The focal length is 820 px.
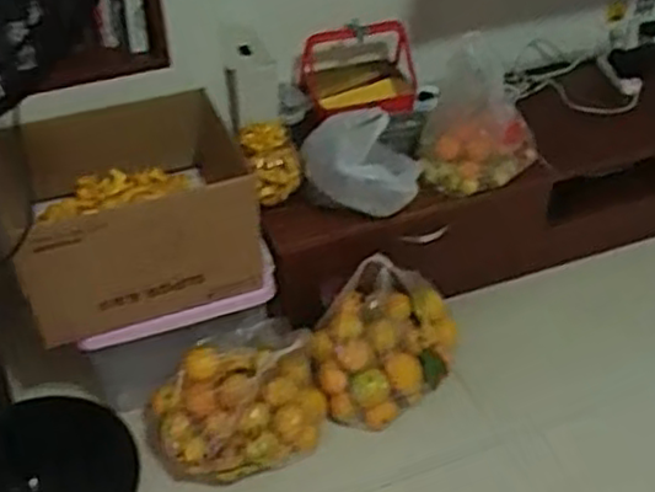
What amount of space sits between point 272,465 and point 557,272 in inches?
32.86

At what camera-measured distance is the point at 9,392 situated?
5.416ft

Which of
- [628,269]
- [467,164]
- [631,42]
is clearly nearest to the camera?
[467,164]

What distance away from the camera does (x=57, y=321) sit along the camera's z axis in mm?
1410

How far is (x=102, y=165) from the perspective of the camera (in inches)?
62.52

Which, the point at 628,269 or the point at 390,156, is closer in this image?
the point at 390,156

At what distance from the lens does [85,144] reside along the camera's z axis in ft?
5.116

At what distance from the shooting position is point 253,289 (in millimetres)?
1512

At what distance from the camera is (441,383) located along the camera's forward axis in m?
1.612

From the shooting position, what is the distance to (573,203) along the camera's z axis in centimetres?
180.4

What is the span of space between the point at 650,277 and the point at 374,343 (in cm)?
70.8

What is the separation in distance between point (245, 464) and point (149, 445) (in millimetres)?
219

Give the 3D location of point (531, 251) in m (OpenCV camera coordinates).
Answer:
(0.467, 0.012, 1.870)

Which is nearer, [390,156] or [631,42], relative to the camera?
[390,156]

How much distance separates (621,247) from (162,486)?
1.202m

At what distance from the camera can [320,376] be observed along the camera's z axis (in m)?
1.601

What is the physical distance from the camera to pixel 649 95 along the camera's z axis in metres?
2.037

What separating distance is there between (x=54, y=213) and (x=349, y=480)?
753mm

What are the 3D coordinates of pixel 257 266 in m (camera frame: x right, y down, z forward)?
(-0.126, 0.036, 1.472)

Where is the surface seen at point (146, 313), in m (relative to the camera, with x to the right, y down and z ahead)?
(-0.319, 0.118, 1.446)

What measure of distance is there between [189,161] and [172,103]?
4.73 inches

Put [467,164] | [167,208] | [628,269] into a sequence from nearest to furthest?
[167,208]
[467,164]
[628,269]

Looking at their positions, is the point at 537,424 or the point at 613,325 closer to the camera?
the point at 537,424
